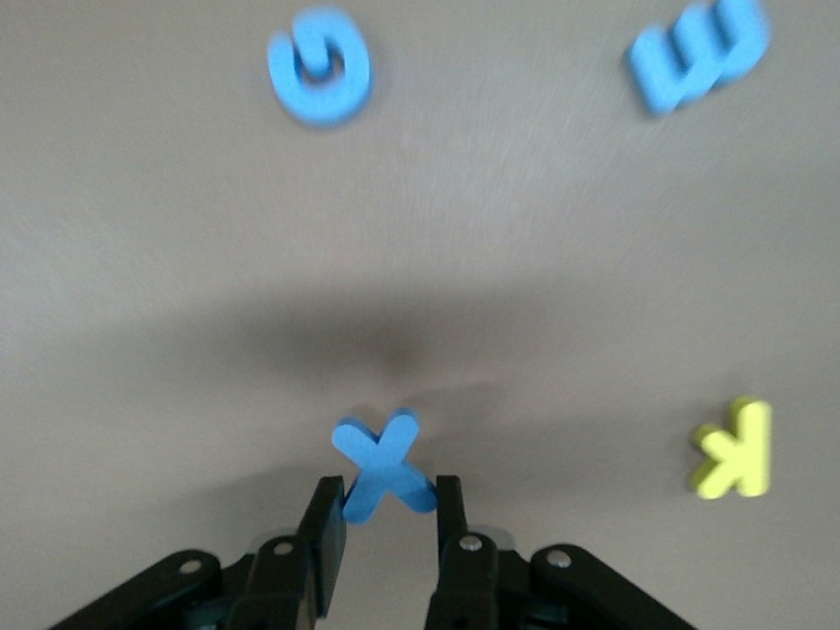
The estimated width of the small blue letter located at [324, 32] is 1.2 inches.
